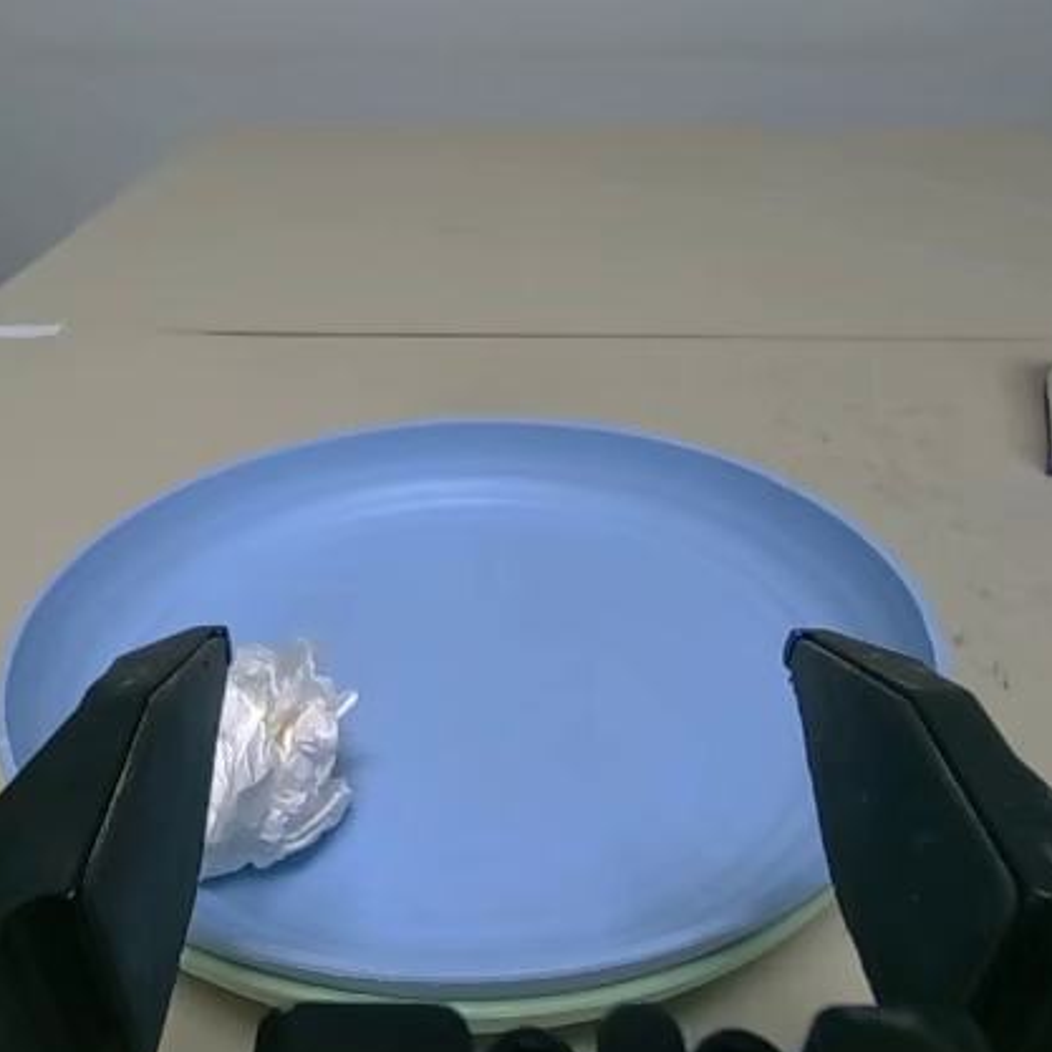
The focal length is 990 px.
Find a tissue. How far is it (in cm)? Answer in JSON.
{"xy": [268, 755], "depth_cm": 16.9}
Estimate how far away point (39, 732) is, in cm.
19.2
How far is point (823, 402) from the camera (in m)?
0.380
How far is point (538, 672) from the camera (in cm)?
22.8
